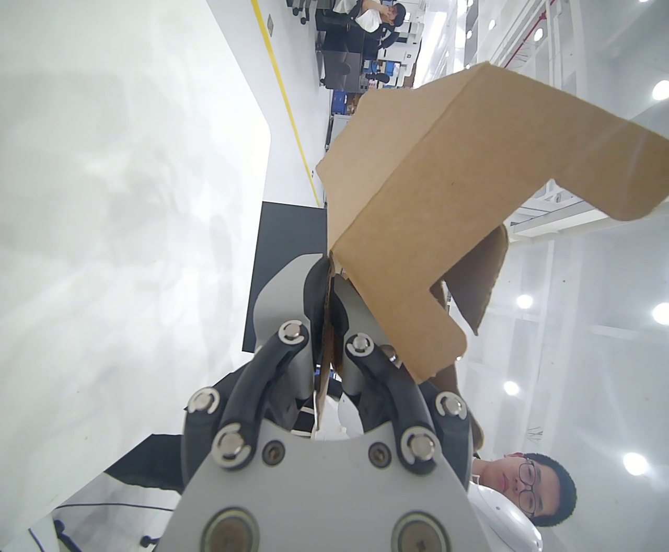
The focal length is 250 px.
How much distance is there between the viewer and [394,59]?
12.255 ft

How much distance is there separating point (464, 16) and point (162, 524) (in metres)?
9.43

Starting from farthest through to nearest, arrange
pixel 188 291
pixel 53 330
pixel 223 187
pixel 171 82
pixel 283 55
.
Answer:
1. pixel 283 55
2. pixel 223 187
3. pixel 188 291
4. pixel 171 82
5. pixel 53 330

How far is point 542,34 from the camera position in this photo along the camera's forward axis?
4208mm

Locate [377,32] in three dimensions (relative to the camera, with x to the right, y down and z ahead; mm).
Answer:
(645, -3105, 2949)

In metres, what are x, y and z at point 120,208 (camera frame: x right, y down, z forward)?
(-0.210, -0.072, 0.246)

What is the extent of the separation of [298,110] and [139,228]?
11.488 feet

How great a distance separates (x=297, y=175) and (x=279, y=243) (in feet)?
9.14

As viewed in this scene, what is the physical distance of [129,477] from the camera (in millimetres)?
620

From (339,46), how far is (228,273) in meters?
4.37

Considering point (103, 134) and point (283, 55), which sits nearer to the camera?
point (103, 134)

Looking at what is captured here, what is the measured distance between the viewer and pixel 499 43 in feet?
16.48

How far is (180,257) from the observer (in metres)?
0.35

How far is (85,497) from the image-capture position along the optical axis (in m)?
0.90

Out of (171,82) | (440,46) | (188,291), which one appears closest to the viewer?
(171,82)

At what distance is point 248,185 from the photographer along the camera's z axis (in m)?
0.54

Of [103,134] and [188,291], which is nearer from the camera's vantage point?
[103,134]

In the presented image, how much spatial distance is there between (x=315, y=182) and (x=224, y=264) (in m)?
4.97

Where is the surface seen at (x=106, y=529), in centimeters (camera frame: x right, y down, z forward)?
(-103.0, 117.3, 101.0)

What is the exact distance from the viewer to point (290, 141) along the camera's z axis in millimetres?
3008

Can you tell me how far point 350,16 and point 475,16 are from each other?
5.53 metres

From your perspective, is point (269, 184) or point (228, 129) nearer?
point (228, 129)

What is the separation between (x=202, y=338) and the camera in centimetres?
43.9
